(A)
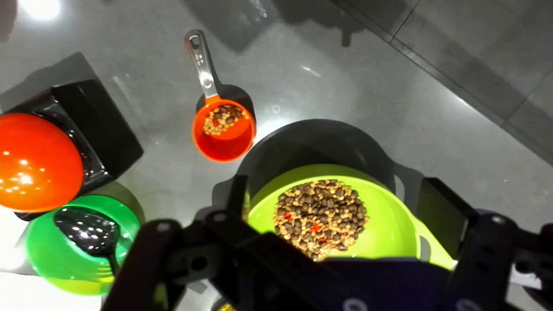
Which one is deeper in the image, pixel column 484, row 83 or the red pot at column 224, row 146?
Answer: pixel column 484, row 83
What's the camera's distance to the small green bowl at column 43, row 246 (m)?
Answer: 0.358
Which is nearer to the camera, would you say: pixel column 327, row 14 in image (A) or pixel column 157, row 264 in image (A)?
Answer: pixel column 157, row 264 in image (A)
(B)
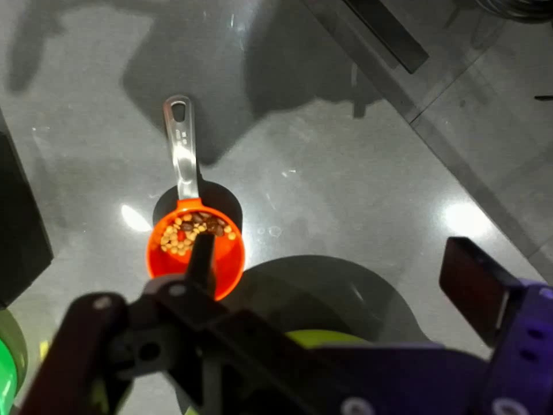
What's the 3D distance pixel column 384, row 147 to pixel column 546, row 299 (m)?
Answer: 0.198
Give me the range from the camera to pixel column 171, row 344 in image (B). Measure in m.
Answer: 0.114
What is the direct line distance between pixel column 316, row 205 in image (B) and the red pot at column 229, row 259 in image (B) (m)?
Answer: 0.073
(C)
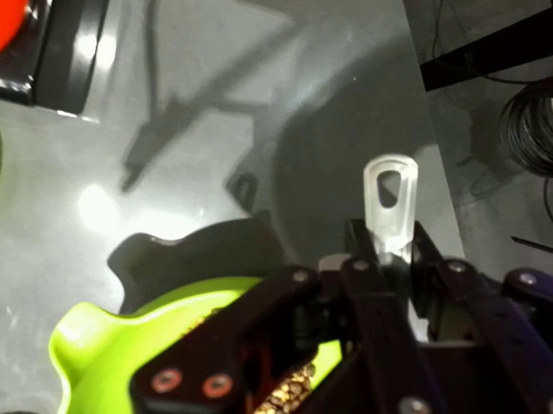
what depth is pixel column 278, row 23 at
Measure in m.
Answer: 0.302
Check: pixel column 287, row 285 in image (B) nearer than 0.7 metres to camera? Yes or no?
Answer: Yes.
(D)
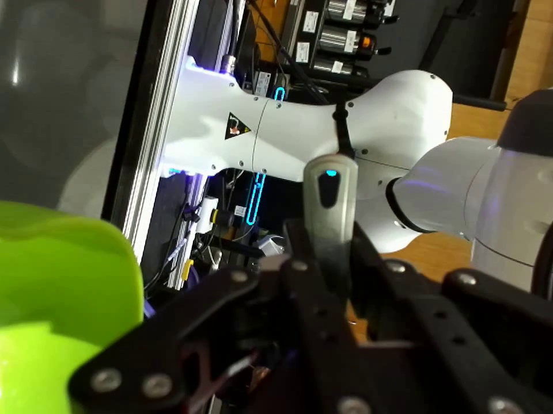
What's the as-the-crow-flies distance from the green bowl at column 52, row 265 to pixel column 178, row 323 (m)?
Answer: 0.106
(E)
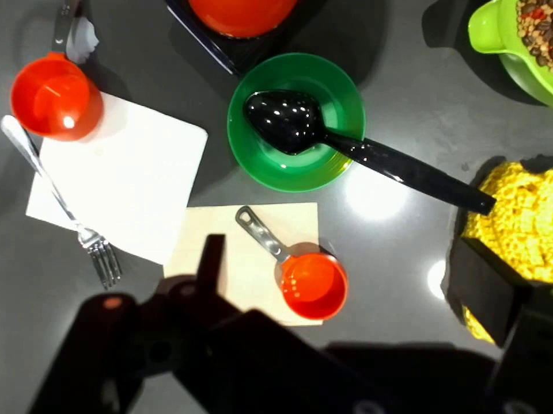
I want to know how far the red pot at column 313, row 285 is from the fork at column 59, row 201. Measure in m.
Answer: 0.281
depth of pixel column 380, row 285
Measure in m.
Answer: 0.444
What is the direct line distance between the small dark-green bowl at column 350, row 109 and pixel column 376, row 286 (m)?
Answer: 0.187
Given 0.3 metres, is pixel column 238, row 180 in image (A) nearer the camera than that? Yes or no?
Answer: Yes.
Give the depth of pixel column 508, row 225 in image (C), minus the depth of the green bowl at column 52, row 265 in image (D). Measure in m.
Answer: 1.165
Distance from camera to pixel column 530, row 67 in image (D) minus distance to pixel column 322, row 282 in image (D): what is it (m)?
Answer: 2.761
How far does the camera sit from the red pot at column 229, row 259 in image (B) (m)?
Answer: 0.289
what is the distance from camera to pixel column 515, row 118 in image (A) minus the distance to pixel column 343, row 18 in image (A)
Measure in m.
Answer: 0.897
